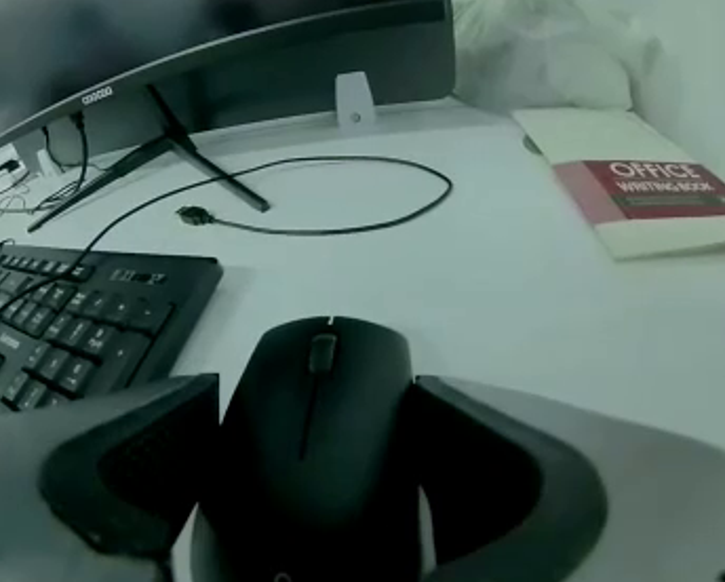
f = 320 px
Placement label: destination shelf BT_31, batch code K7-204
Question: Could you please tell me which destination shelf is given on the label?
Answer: The destination shelf on the label is BT_31.

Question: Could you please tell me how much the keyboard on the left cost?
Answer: I'm sorry, but the keyboard's price can't be told from the photo.

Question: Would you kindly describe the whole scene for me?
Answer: A gripper is holding a piece of computer equipment over a white desk, with a black keyboard on the left and a monitor on a stand at the back. A thin black cable loops across the middle of the desk. On the right there is a pale book with a red band, with a whitish, crumpled plastic-looking item behind it.

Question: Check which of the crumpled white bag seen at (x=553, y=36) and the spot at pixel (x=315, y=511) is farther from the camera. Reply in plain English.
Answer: The crumpled white bag seen at (x=553, y=36) sits farther back.

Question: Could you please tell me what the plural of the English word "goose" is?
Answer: The plural is "geese".

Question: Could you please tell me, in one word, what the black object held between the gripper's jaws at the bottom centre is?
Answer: Mouse

